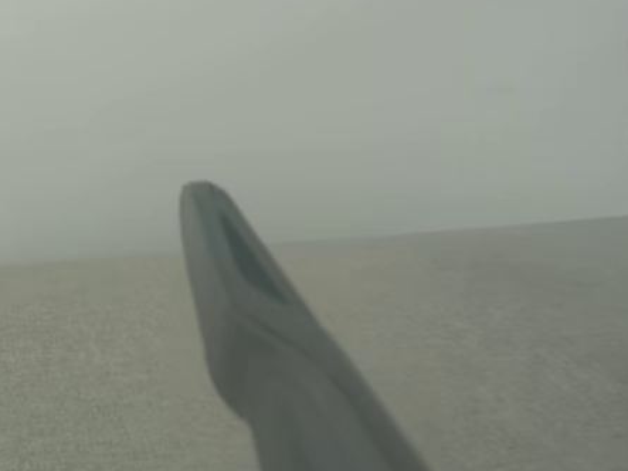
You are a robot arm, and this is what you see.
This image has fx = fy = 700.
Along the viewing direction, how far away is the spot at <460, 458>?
36 cm
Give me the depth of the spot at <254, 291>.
9 cm
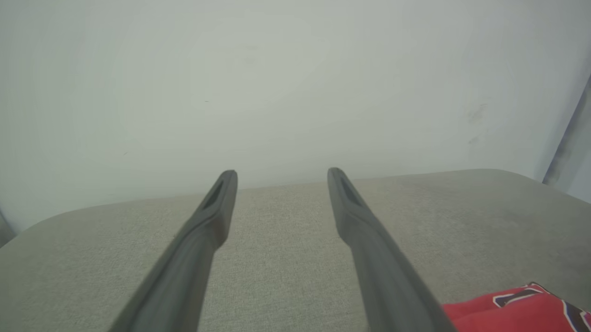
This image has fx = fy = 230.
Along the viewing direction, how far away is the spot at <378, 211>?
39 cm
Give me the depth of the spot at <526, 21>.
64 cm
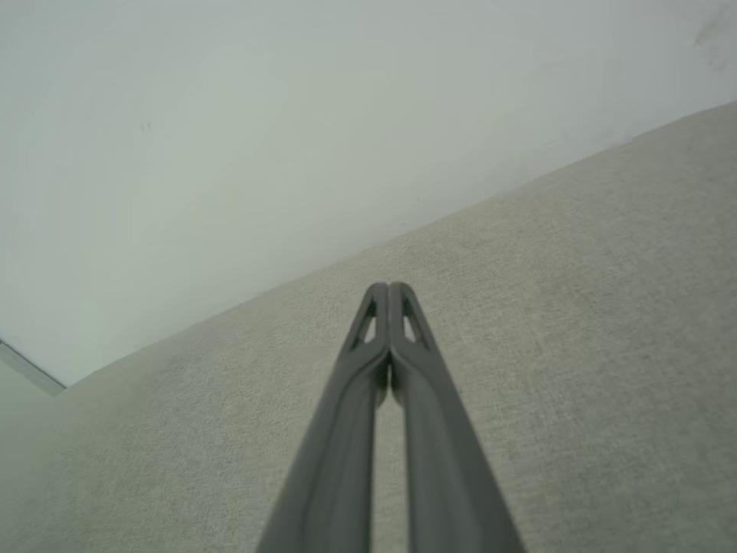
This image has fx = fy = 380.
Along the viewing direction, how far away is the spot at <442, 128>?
53 cm
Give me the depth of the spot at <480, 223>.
37 cm
